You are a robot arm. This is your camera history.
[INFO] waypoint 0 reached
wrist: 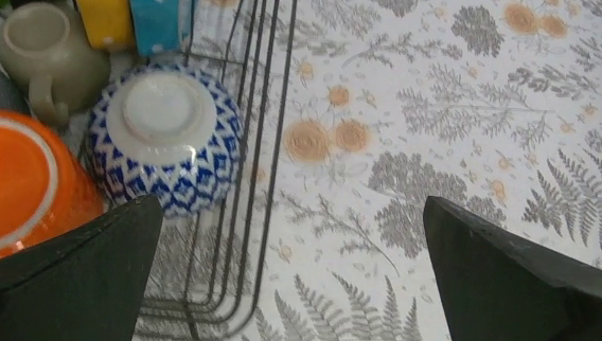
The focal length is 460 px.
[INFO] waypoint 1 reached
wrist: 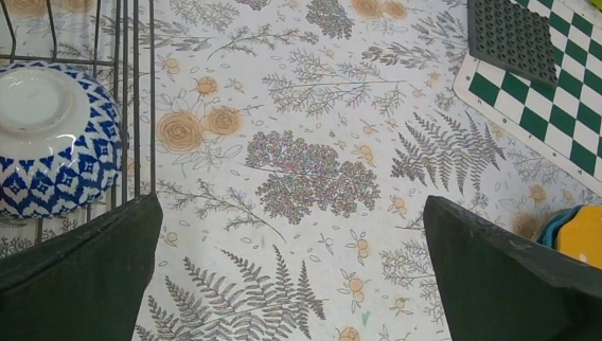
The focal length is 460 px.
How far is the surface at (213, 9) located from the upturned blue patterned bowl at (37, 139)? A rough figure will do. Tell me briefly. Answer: roughly 10 inches
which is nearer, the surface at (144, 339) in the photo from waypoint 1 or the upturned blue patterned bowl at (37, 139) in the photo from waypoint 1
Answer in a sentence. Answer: The upturned blue patterned bowl at (37, 139) in the photo from waypoint 1 is nearer the lens.
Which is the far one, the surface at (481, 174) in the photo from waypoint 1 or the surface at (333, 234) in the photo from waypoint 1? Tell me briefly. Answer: Probably the surface at (481, 174) in the photo from waypoint 1.
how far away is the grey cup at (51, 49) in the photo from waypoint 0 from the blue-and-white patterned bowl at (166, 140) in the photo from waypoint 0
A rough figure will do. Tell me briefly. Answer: Straight line: 4 inches.
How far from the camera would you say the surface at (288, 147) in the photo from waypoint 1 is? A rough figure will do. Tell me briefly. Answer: Depth: 17 inches.
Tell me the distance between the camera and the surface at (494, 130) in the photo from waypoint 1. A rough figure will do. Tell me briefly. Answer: That's 21 inches.
